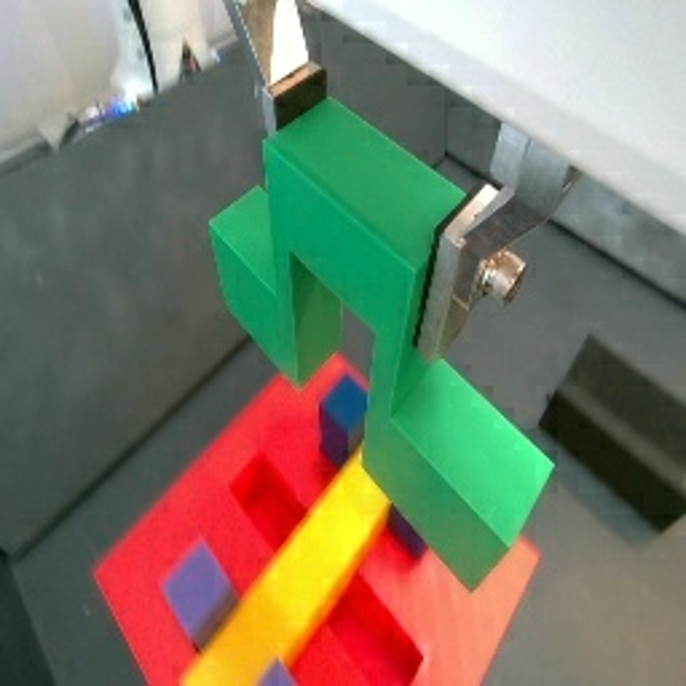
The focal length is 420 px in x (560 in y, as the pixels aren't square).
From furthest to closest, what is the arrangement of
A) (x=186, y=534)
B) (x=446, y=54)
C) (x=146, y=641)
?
1. (x=186, y=534)
2. (x=146, y=641)
3. (x=446, y=54)

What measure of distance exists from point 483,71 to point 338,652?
27.9 cm

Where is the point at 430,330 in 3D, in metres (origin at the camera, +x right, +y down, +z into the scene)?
(0.030, -0.004, 0.133)

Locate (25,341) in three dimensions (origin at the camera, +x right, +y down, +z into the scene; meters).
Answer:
(-0.262, -0.003, 0.351)

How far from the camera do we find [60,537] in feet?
1.197

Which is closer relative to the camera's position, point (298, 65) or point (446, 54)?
point (446, 54)

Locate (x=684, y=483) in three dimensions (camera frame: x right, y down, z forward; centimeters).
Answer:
(31.7, 9.4, 37.7)

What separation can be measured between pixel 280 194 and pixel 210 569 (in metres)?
0.178

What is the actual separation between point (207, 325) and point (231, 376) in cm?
4.7

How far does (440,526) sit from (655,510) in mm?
300

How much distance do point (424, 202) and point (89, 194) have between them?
1.168 feet

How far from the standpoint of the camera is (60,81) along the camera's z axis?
77.6 centimetres

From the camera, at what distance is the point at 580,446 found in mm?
386

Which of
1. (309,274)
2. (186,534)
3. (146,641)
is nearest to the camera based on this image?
(309,274)

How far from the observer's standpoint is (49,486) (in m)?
0.364

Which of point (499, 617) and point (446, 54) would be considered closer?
point (446, 54)

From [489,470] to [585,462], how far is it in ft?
0.973

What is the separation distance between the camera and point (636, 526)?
1.205 feet

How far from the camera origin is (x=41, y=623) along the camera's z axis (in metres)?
0.332

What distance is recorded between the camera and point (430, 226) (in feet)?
0.418

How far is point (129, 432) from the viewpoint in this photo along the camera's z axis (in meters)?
0.400

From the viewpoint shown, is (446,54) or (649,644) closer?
(446,54)

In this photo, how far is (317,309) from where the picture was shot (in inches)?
7.91
